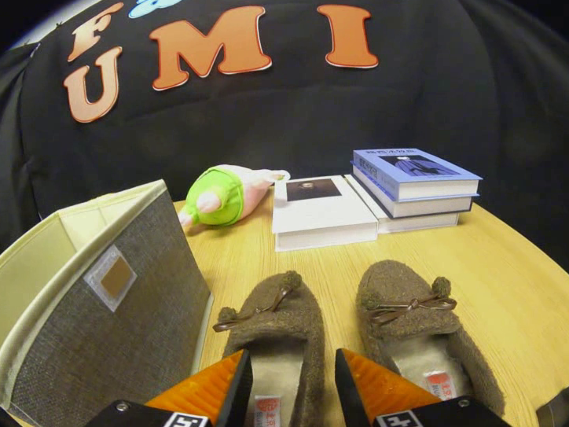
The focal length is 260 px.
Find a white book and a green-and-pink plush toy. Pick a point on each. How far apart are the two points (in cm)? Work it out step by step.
White book: pixel (323, 218), depth ≈ 39.1 cm
Green-and-pink plush toy: pixel (229, 188), depth ≈ 40.8 cm
Offset in the image plane ≈ 16.4 cm
Depth offset = 40.8 − 39.1 = 1.7 cm
Straight-line distance = √(offset in the image plane² + depth offset²) = √(16.4² + 1.7²) = 16.5 cm
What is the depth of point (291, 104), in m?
0.599
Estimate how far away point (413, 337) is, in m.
0.148
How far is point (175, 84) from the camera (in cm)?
52.2
